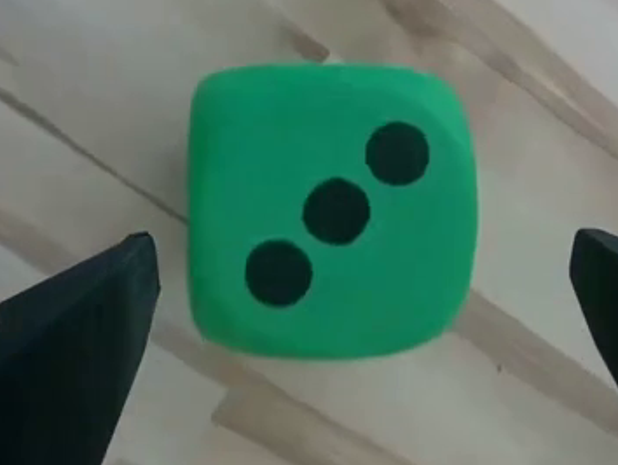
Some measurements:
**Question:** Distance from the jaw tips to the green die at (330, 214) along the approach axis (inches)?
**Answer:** 1.5

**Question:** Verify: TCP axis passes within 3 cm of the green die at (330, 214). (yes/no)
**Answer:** yes

